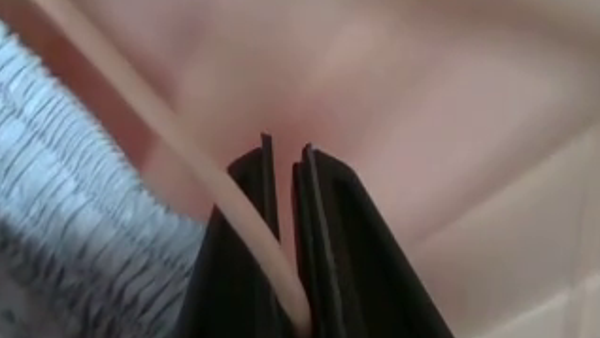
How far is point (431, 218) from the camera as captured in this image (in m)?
0.577

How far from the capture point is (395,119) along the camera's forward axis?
45.7 centimetres

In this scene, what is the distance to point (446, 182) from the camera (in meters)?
0.529

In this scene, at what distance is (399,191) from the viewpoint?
539 mm

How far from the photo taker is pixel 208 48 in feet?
1.315

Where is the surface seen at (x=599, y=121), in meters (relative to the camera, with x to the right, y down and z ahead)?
(0.217, -0.034, 0.469)

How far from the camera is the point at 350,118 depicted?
17.94 inches

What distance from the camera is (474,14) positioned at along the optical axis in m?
0.376

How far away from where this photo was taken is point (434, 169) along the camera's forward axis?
20.18 inches

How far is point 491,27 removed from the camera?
15.14 inches
